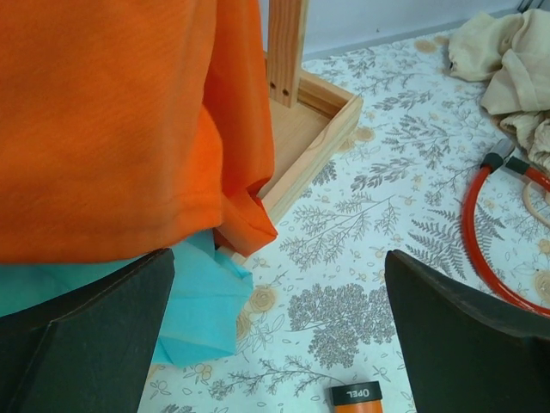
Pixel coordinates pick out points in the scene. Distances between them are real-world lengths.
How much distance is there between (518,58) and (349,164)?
31.4cm

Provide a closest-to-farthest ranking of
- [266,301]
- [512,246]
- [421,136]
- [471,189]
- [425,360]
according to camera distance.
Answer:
[425,360] → [266,301] → [512,246] → [471,189] → [421,136]

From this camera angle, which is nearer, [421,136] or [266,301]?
[266,301]

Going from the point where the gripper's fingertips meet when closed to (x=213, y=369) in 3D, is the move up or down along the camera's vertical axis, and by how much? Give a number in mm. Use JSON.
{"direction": "down", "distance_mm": 139}

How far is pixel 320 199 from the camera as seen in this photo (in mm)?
470

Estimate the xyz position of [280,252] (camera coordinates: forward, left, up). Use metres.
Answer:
(0.428, -0.007, -0.053)

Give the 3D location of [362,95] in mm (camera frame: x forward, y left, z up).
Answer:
(577, -137, 174)

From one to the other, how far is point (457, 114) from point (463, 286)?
21.18 inches

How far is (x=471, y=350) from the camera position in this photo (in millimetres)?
81

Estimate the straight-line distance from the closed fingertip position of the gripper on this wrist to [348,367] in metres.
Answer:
0.265

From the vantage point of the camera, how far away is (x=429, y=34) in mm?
669

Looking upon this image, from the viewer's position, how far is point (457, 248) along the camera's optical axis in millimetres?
437

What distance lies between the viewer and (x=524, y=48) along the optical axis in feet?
1.815

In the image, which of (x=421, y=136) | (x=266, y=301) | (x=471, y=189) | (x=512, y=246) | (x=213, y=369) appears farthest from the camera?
(x=421, y=136)

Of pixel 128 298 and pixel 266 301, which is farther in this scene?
pixel 266 301

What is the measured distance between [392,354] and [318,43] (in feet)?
1.682

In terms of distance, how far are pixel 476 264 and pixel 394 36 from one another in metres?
0.450

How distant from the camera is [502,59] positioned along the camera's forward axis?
563 millimetres

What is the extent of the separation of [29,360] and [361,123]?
1.730 ft

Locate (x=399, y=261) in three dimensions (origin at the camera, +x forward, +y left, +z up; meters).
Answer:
(0.131, -0.045, -0.020)

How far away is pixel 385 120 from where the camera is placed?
547mm

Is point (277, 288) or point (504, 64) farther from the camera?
point (504, 64)

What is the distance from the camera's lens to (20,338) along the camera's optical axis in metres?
0.066

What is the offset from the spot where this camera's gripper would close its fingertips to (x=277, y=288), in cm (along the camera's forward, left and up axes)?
(25.5, -0.1, -7.0)

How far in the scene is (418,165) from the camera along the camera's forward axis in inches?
19.79

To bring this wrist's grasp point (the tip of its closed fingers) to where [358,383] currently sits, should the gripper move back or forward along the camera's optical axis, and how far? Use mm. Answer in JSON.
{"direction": "forward", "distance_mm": 189}

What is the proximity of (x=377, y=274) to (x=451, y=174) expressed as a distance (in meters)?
0.191
